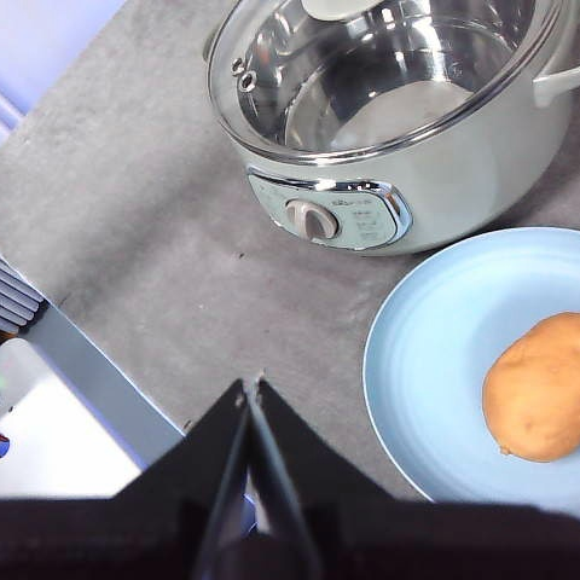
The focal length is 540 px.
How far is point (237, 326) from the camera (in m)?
0.47
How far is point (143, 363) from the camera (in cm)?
49.3
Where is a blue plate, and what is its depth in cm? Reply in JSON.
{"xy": [477, 295], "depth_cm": 38.3}
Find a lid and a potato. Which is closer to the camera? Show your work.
Lid: at (306, 90), depth ≈ 46.8 cm
Potato: at (558, 381), depth ≈ 29.0 cm
Depths: 29.0 < 46.8
Answer: potato
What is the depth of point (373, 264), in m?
0.44
